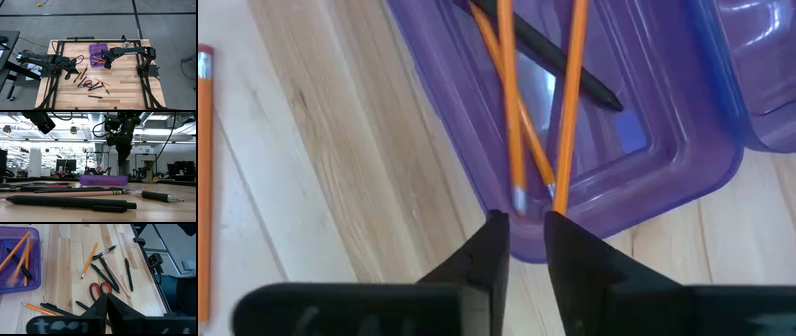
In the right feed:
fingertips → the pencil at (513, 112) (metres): 0.089
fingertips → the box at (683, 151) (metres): 0.135
